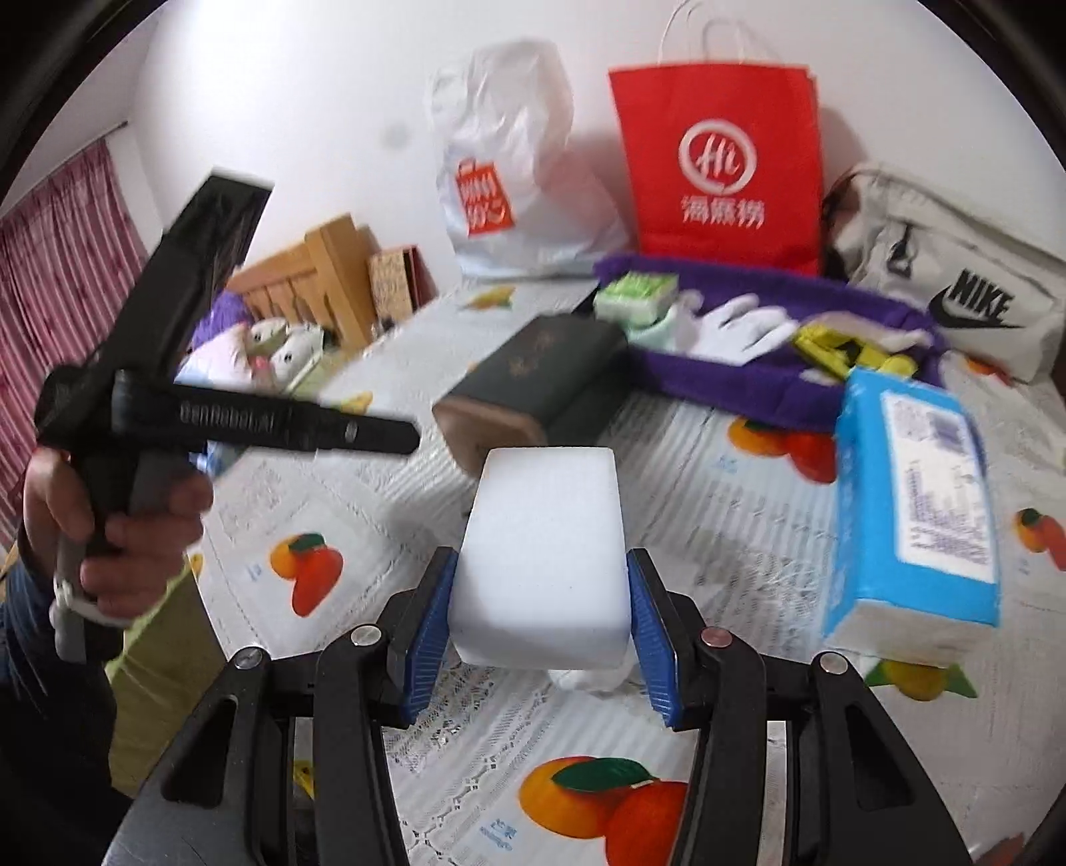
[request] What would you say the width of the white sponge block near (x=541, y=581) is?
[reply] The real width of the white sponge block near (x=541, y=581) is roughly 4.8 cm.
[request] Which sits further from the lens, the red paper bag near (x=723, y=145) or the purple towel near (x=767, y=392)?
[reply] As for the purple towel near (x=767, y=392) and the red paper bag near (x=723, y=145), the farther away is the red paper bag.
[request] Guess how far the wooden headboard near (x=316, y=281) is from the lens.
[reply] The photo places the wooden headboard near (x=316, y=281) at a depth of 92.7 cm.
